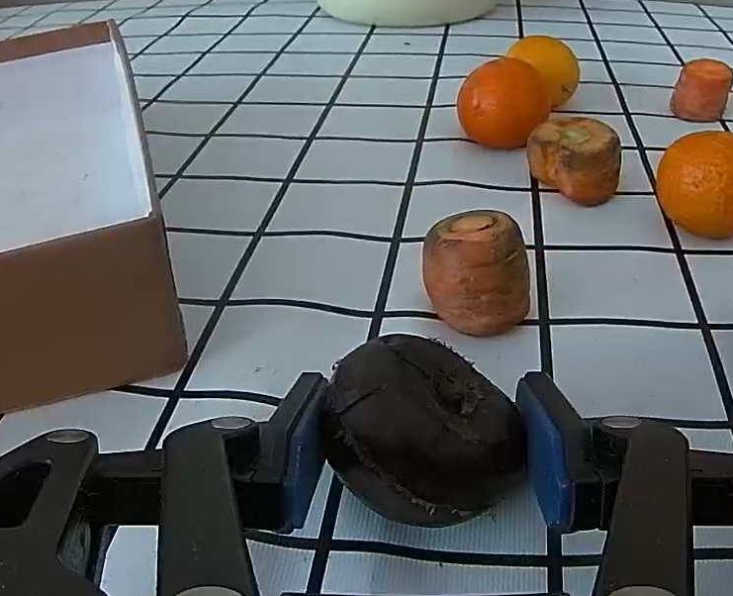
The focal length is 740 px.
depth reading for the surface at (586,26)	448 mm
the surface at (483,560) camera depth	142 mm
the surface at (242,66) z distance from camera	399 mm
